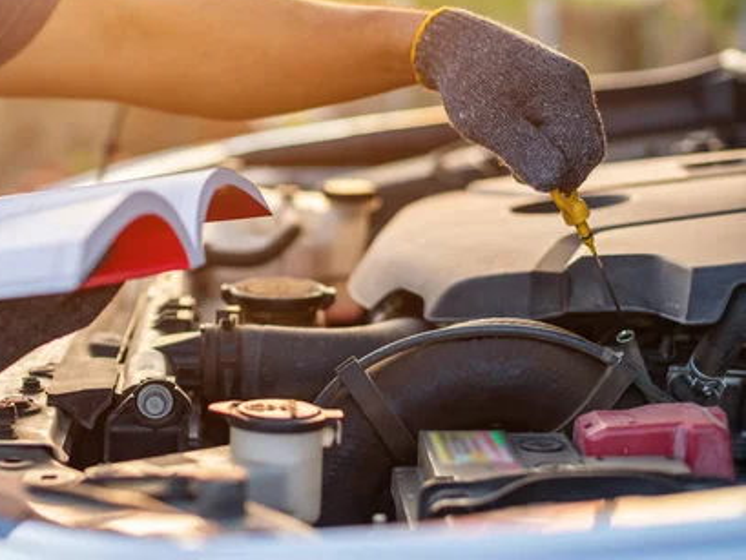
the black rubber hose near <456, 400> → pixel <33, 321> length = 1 foot
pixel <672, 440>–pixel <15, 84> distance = 3 feet
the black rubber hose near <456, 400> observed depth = 4 feet
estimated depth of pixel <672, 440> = 4 feet
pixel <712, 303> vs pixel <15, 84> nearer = pixel <712, 303>
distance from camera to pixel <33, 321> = 4 feet
